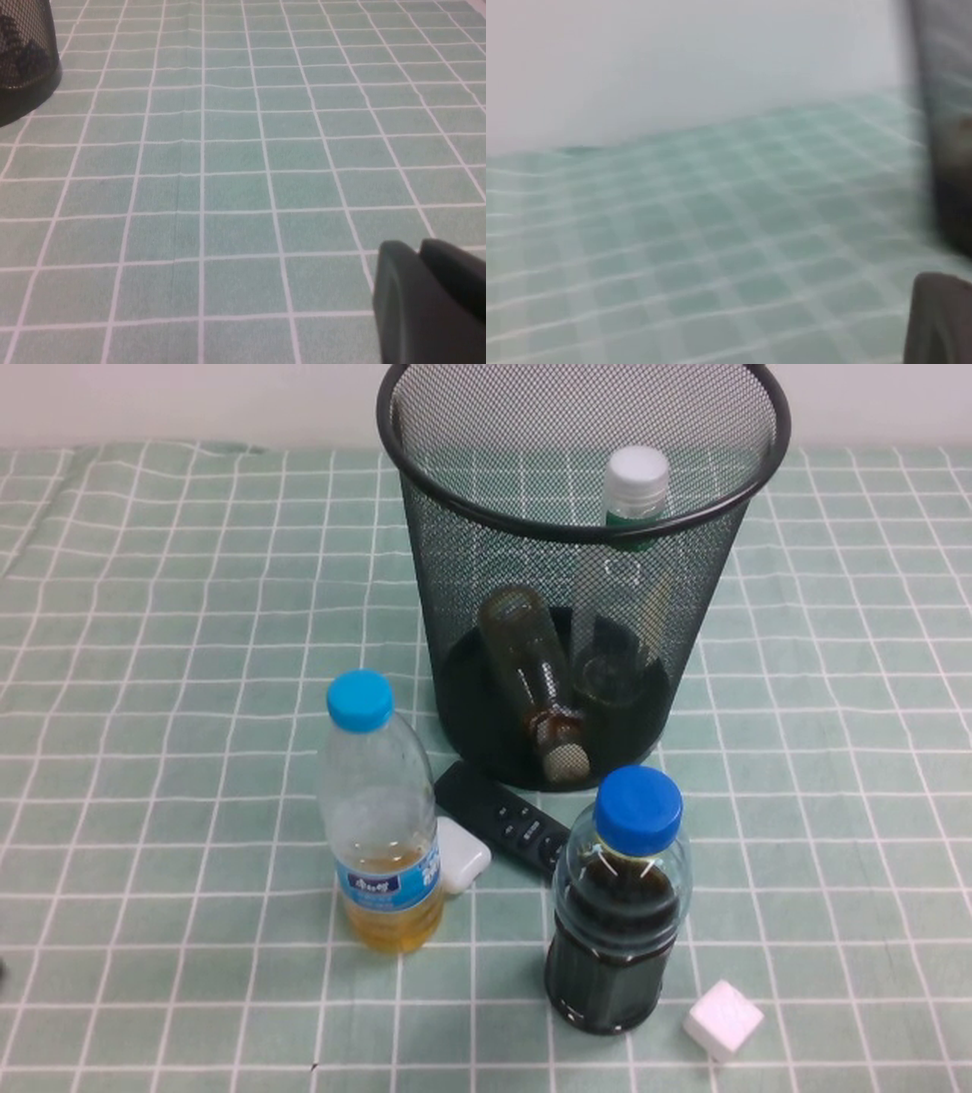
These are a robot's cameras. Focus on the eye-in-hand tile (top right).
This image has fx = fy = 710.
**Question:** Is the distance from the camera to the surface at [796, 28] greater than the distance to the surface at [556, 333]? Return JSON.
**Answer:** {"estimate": true}

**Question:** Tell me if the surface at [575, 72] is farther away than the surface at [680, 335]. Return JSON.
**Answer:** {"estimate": true}

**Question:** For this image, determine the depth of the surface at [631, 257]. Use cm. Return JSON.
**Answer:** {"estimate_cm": 53.7}

